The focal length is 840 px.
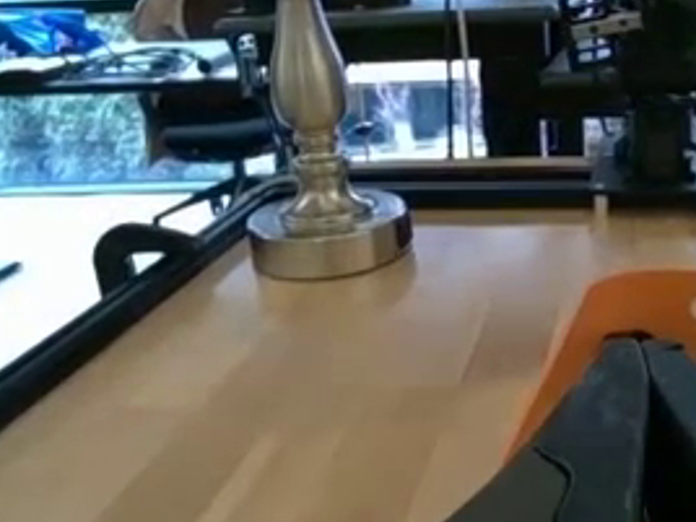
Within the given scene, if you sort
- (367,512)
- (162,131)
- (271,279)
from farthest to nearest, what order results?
(162,131), (271,279), (367,512)

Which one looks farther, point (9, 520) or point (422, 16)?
point (422, 16)

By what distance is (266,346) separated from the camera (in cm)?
56.0

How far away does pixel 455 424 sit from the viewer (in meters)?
0.441

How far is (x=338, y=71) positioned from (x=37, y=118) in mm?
3342

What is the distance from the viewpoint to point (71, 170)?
12.392 ft

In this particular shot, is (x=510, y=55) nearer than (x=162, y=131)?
Yes

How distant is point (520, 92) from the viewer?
3.617 feet

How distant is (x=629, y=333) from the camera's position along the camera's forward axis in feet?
1.294

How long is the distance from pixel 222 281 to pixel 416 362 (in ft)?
0.700

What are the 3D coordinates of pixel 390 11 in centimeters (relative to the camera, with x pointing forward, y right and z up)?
(115.5, 6.1, 34.0)

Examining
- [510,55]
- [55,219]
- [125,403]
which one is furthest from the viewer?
[55,219]

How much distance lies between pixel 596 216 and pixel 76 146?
3312 millimetres

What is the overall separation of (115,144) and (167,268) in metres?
3.132

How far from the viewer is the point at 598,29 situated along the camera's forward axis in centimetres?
54.3

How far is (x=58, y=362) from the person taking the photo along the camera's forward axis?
56.0cm

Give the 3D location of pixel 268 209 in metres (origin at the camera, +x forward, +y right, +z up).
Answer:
(0.719, -0.060, 0.043)

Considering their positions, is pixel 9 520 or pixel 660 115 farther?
pixel 660 115

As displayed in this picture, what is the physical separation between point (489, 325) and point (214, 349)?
0.174m

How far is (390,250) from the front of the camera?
67.1 centimetres

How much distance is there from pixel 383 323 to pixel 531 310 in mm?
98

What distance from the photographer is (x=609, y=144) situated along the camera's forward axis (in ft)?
2.580

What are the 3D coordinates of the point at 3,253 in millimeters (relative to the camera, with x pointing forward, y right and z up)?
(3909, -1384, 38)
